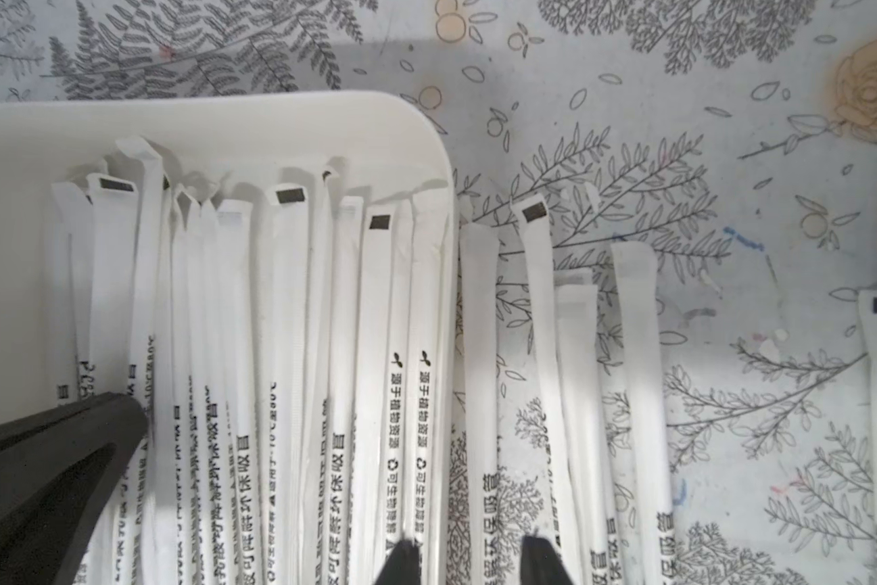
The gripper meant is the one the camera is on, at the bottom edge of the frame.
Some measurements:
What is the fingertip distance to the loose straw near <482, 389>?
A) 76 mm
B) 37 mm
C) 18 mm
A

